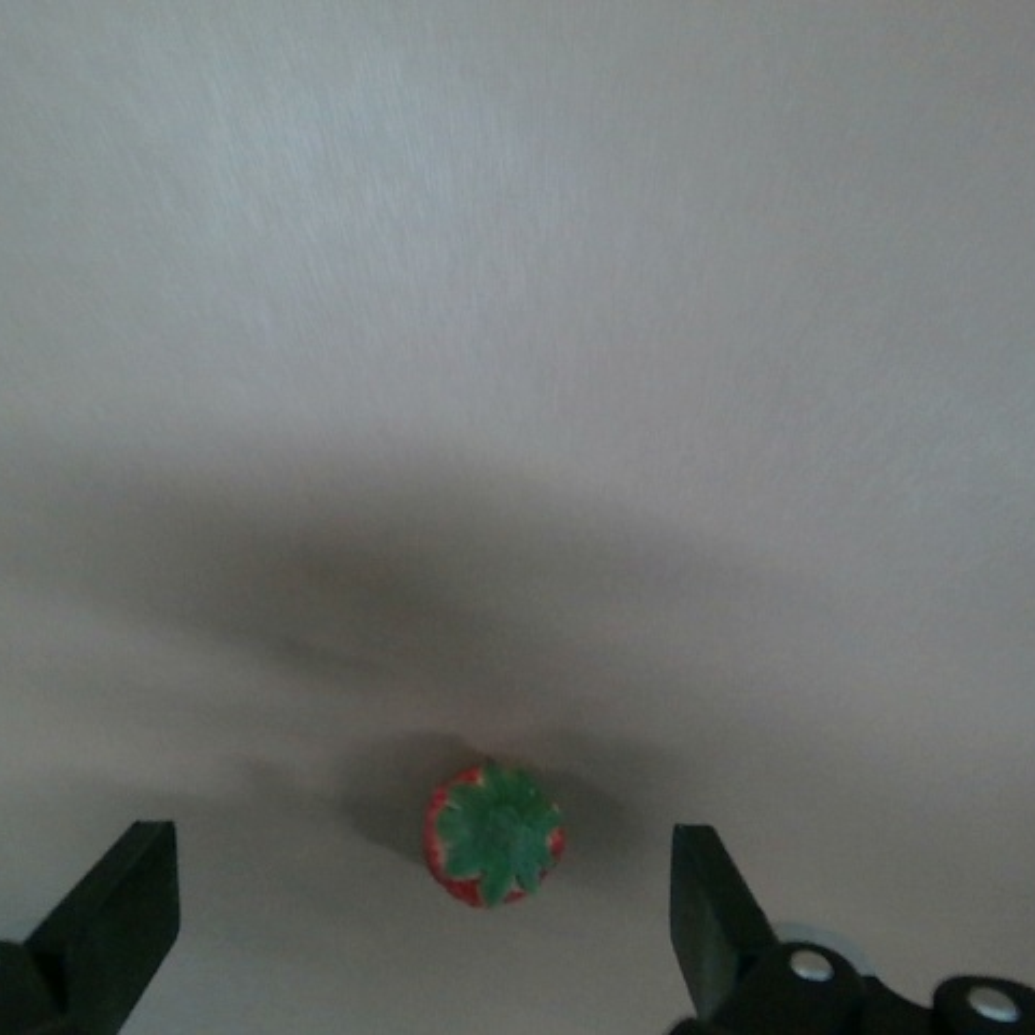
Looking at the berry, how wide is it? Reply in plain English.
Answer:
The breadth of the berry is about 3.1 centimeters.
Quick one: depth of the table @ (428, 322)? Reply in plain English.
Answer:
The range from the camera to the table is 18.3 centimeters.
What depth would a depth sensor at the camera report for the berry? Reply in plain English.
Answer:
Seen from the camera, the berry lies at a depth of 18.7 centimeters.
